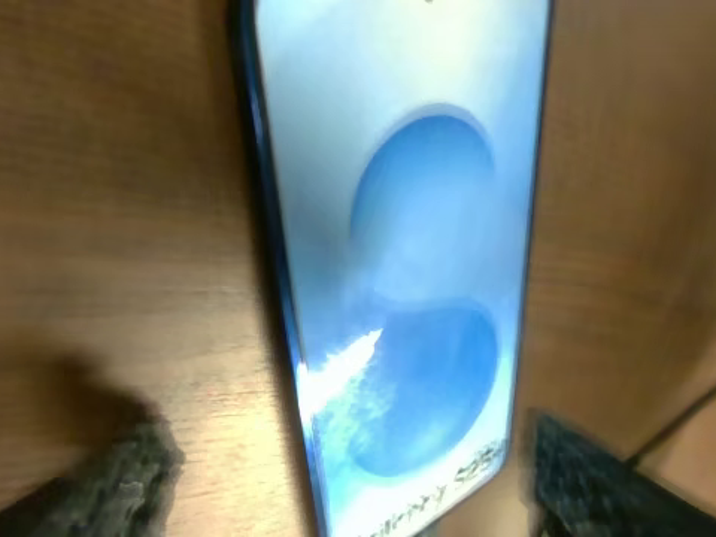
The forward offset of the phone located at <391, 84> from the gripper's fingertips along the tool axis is 1.2 inches.
